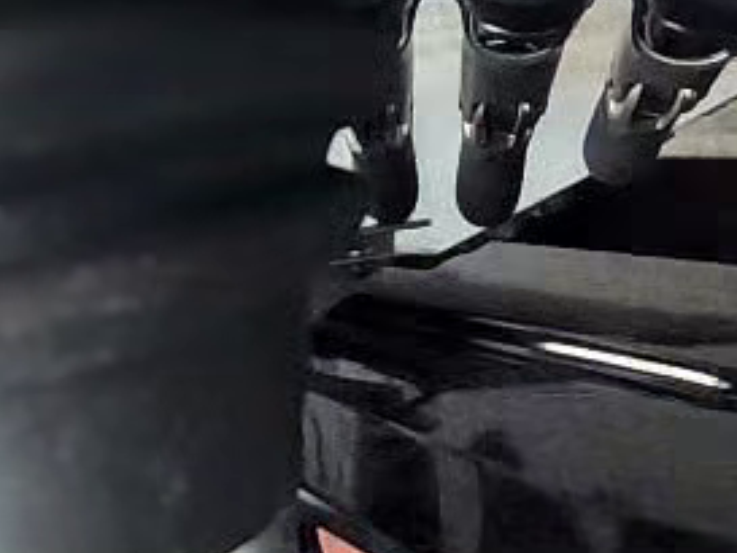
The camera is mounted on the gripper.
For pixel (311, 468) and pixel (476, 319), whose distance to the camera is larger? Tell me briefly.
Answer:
As for pixel (311, 468) and pixel (476, 319), the farther away is pixel (476, 319).
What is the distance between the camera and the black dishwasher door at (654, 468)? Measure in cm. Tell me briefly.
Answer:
Measured from the camera, the black dishwasher door at (654, 468) is 10.0 cm away.
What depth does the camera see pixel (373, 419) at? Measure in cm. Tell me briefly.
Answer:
In camera coordinates, pixel (373, 419) has a depth of 11.7 cm.
